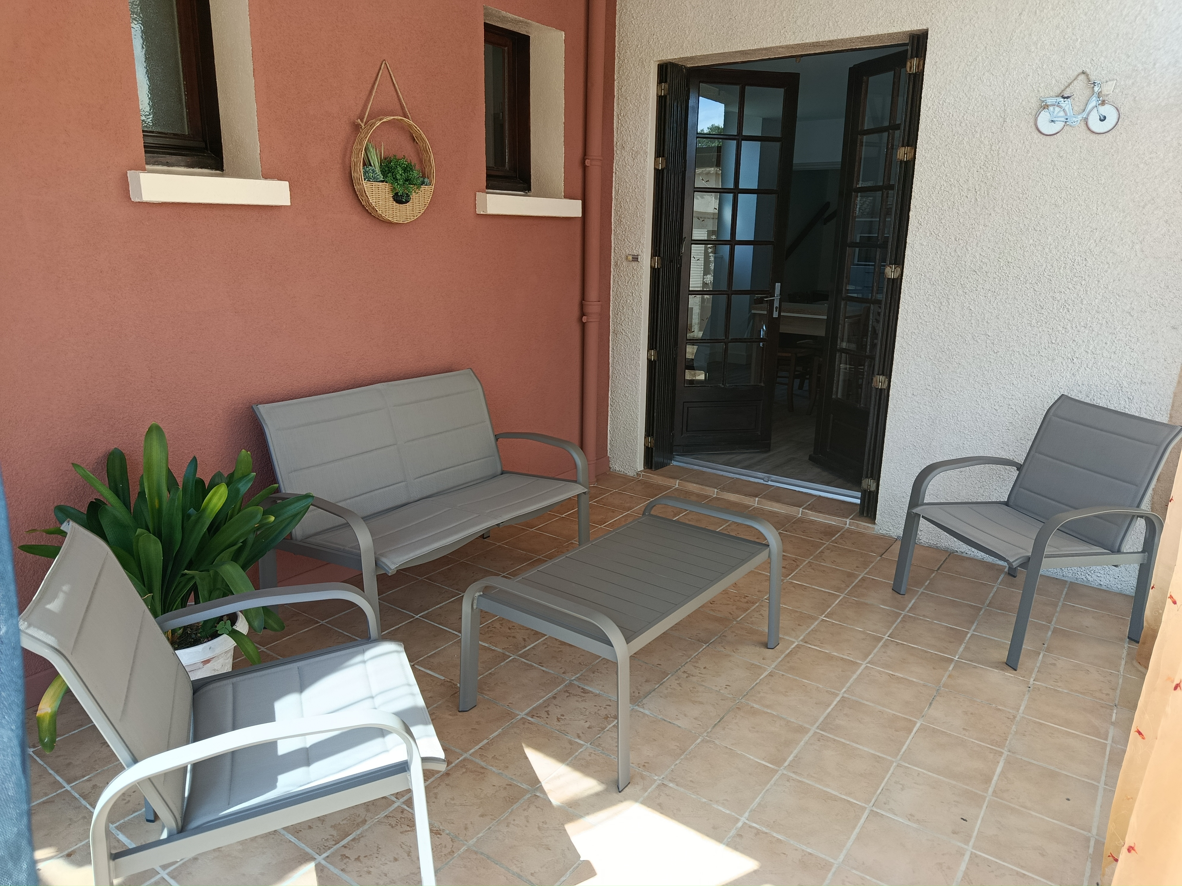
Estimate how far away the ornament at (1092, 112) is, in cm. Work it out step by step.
Endpoints: (1036, 115), (1118, 112)
True span ≈ 33.4 cm
Apparent span = √((1118 - 1036)² + (115 - 112)²) = 82 px
Focal length ≈ 820 px
Depth = focal length × true span / apparent span = 820 × 33.4 / 82 = 334.0 cm
